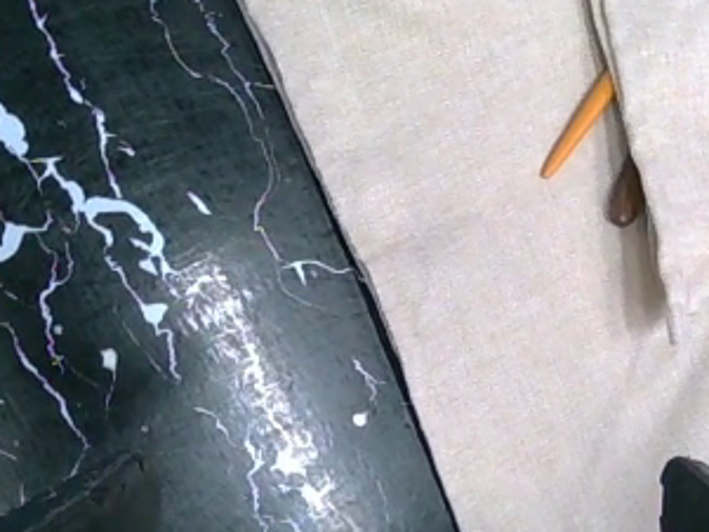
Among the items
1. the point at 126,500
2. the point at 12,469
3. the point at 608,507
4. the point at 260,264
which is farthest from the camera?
the point at 608,507

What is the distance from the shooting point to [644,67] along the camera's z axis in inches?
14.61

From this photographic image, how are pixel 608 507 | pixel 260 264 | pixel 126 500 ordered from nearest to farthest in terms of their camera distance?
pixel 126 500 → pixel 260 264 → pixel 608 507

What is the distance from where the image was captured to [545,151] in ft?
1.175

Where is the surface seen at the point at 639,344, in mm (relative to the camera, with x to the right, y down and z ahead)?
(118, 33, 372)

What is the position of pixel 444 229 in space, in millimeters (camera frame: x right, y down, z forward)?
(34, -13, 342)

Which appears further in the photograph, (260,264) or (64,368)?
(260,264)

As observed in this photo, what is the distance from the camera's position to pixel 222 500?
0.318 metres

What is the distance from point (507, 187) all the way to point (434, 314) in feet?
0.189

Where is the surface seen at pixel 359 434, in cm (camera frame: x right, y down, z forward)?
(0.2, 6.2, 33.5)

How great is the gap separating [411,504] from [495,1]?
19.2cm

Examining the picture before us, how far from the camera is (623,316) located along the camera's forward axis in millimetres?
370

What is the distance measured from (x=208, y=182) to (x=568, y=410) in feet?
0.542

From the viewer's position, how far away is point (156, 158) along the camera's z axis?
12.29 inches

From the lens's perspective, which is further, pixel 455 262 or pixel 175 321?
pixel 455 262

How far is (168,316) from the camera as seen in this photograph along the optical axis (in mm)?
313

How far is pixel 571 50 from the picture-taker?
0.361 meters

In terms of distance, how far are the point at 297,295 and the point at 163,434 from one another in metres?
0.066

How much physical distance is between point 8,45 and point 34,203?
0.159 ft

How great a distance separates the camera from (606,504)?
36.5cm

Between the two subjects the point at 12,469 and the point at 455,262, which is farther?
the point at 455,262

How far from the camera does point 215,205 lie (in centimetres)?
31.9

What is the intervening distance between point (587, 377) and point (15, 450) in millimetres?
214
